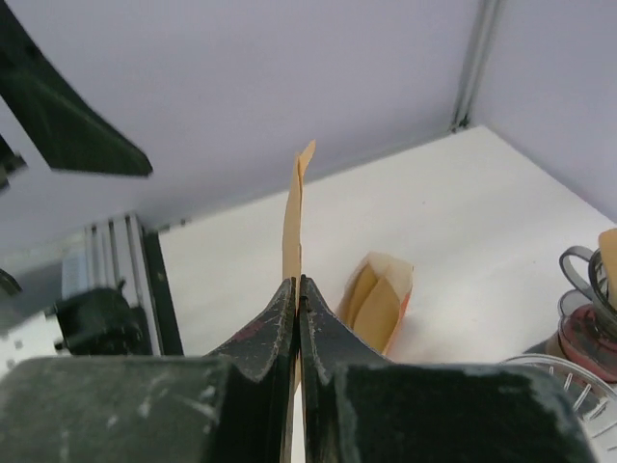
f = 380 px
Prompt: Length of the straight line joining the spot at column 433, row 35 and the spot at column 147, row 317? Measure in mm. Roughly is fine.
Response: 697

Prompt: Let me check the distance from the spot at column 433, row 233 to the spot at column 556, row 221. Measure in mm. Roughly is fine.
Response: 211

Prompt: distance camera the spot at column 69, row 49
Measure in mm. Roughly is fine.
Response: 493

